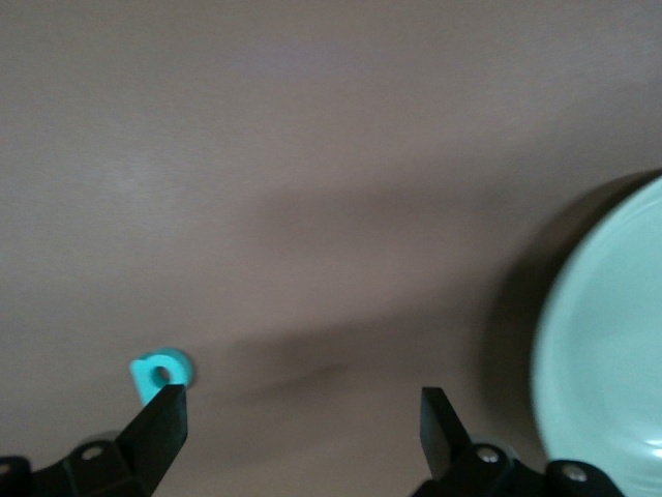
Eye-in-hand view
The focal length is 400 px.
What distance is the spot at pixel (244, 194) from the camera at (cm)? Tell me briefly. The spot at pixel (244, 194) has a depth from the camera of 19.1 cm.
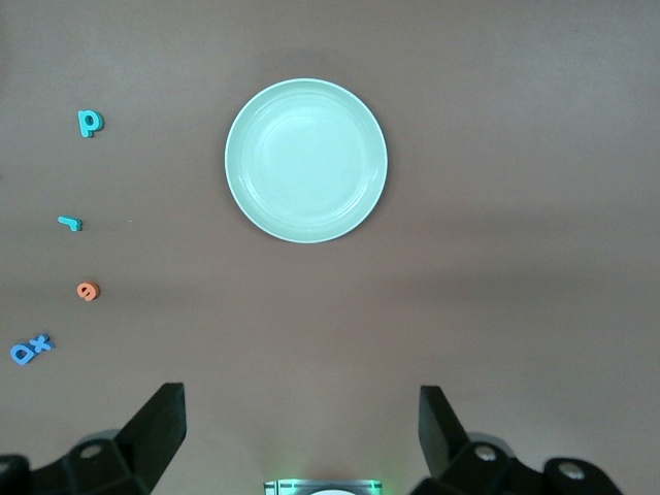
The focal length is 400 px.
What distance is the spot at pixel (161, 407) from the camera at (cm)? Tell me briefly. The spot at pixel (161, 407) has a depth from the camera of 12.9 cm.
